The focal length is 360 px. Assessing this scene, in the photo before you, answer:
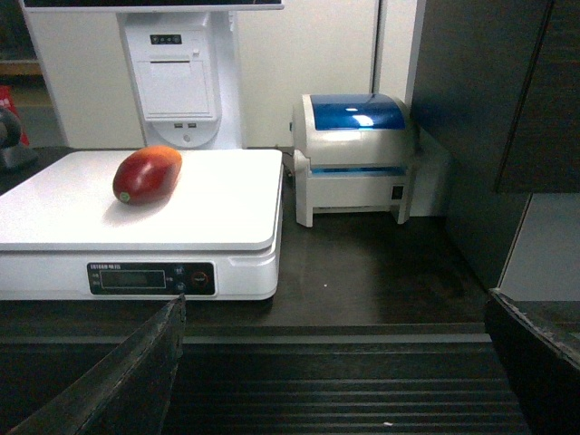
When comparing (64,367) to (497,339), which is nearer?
(497,339)

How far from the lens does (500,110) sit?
0.28 meters

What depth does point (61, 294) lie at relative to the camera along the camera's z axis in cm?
38.1

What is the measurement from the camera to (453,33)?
365 mm

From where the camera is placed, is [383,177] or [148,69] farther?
[148,69]

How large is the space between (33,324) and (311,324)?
0.28 metres

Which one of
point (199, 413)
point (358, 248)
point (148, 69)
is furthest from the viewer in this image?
point (148, 69)

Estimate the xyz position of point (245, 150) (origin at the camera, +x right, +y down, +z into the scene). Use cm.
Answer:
(-8.4, -12.2, 59.7)

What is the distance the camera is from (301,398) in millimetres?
420

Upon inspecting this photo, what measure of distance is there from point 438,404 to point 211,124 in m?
0.55

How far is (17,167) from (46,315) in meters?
0.54

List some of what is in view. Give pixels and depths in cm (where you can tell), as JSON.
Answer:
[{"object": "mango", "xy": [147, 176], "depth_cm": 39.7}, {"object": "scale", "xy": [227, 207]}]

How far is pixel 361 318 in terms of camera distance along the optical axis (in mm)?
384

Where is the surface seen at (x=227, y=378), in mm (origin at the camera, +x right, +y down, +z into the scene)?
(-76, 169, 405)

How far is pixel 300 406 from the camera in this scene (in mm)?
426

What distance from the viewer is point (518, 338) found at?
84 mm

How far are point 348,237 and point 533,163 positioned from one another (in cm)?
27.5

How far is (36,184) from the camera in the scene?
48.5 cm
